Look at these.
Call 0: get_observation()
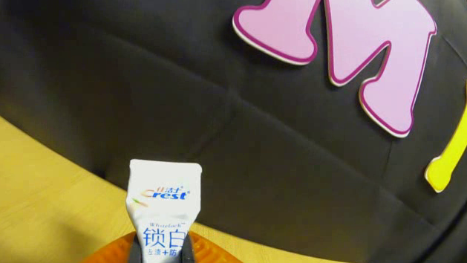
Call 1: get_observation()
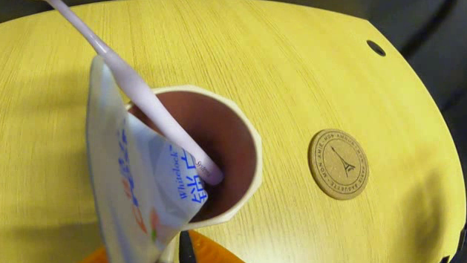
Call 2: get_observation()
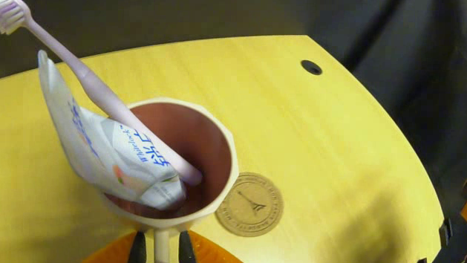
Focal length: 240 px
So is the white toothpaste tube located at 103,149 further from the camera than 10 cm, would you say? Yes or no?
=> no
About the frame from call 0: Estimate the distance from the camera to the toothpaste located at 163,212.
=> approx. 12.5 cm
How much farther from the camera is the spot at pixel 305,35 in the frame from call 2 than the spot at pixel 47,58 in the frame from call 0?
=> 32.6 cm
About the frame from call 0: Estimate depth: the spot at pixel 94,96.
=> approx. 29.7 cm
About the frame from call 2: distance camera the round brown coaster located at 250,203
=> approx. 28.4 cm
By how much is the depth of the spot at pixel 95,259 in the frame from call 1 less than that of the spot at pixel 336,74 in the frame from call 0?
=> 20.5 cm
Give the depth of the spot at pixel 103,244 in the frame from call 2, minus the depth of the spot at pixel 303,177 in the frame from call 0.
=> -14.6 cm
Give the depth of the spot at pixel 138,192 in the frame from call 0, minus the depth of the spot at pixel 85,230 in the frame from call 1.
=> -2.1 cm
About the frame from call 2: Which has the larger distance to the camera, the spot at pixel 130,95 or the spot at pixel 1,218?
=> the spot at pixel 130,95
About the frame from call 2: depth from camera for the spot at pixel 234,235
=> approx. 25.7 cm
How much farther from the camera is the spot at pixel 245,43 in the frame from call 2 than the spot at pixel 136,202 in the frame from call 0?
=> 38.0 cm
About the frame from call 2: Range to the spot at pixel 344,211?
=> approx. 32.1 cm
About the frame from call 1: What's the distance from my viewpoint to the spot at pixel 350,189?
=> approx. 24.5 cm
